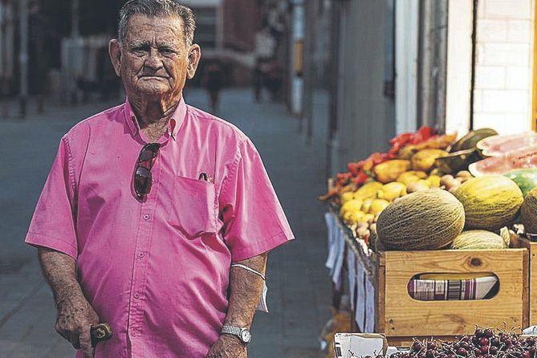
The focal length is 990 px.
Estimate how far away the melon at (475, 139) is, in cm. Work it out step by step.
Endpoints: (450, 152), (491, 128)
Actual span ≈ 29.6 cm
Span in pixels = √((491 − 450)² + (152 − 128)²) = 48 px
Depth = focal length × actual span ÷ span in pixels = 990 × 29.6 ÷ 48 = 610.5 cm
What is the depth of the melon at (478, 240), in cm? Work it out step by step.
Endpoints: (450, 246), (507, 246)
Actual span ≈ 26.6 cm
Span in pixels = 507 − 450 = 57 px
Depth = focal length × actual span ÷ span in pixels = 990 × 26.6 ÷ 57 = 462.0 cm
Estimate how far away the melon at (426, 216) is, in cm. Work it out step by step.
Endpoints: (376, 222), (465, 221)
Actual span ≈ 40.4 cm
Span in pixels = √((465 − 376)² + (222 − 221)²) = 89 px
Depth = focal length × actual span ÷ span in pixels = 990 × 40.4 ÷ 89 = 449.4 cm
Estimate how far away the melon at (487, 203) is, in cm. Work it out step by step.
Endpoints: (452, 193), (522, 193)
Actual span ≈ 34.4 cm
Span in pixels = 522 − 452 = 70 px
Depth = focal length × actual span ÷ span in pixels = 990 × 34.4 ÷ 70 = 486.5 cm
